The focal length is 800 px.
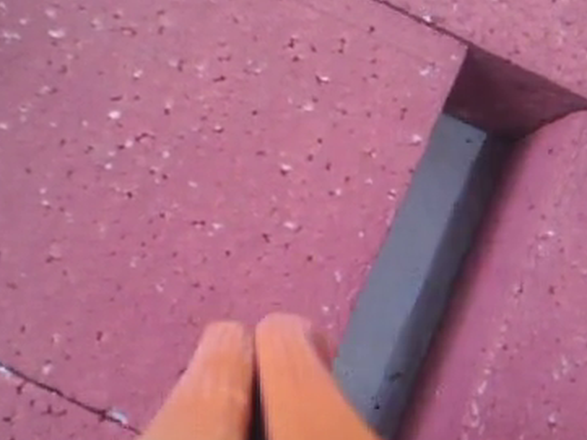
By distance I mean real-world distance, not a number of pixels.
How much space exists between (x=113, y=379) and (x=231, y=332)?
0.081 metres

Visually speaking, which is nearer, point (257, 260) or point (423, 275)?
point (257, 260)

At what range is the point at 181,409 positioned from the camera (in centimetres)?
9.0

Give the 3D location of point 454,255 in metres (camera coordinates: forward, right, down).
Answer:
(0.246, 0.049, 0.011)

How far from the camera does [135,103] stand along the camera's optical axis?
192mm

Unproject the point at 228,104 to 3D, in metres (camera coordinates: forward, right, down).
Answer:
(0.195, -0.016, -0.028)

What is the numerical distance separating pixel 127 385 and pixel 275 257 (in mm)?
44

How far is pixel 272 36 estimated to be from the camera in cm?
19.8

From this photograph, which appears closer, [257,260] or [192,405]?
[192,405]

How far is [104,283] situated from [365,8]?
9.4 cm

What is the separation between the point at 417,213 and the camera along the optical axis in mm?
246

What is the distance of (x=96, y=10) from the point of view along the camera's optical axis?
194mm

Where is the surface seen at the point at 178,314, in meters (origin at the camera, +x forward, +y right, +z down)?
(0.187, -0.027, 0.022)

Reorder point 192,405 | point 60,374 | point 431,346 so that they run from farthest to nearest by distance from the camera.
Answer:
point 431,346
point 60,374
point 192,405

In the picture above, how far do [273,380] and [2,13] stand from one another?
0.444 feet

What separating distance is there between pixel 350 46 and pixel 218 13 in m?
0.034

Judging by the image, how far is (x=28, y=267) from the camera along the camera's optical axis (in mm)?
184

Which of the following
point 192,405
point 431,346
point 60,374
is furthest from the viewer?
point 431,346

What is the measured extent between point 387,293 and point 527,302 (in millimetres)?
55

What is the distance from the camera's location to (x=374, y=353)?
241 millimetres

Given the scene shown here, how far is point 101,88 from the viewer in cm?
19.2

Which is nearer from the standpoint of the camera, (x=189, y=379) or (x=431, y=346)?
(x=189, y=379)

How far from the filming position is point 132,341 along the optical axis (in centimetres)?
18.5
